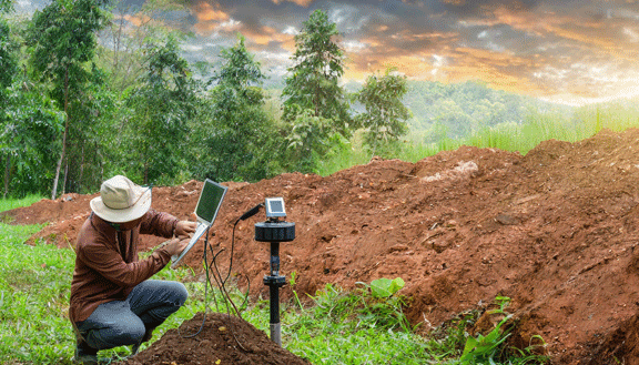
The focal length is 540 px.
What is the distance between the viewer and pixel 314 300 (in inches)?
166

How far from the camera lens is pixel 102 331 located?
9.35ft

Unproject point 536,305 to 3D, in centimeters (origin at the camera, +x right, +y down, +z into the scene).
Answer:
(125, 72, 320)

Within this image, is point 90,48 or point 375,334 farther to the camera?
point 90,48

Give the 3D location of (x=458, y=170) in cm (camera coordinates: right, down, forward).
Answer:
(150, -13, 598)

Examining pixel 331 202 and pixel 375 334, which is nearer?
pixel 375 334

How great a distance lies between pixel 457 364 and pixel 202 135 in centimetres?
1187

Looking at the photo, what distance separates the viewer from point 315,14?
13957mm

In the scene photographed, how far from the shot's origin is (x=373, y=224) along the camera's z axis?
207 inches

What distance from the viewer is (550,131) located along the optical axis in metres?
7.37

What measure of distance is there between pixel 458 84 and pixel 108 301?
57.1 feet

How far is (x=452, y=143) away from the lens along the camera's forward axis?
28.2 ft

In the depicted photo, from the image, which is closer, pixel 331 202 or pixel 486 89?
pixel 331 202

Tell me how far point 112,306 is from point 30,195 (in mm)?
13753

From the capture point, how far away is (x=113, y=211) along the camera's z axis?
2806mm

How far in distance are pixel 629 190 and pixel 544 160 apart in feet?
4.85

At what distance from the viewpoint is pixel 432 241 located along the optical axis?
4540 mm

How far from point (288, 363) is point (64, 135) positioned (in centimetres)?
1250

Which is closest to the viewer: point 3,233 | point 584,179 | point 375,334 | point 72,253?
point 375,334

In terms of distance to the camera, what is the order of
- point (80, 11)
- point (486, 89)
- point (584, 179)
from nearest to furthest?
1. point (584, 179)
2. point (80, 11)
3. point (486, 89)

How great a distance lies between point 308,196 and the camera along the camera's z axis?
256 inches

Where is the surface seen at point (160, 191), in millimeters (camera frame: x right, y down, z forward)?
(-2706, 150, 9062)

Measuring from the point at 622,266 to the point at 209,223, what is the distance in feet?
7.61
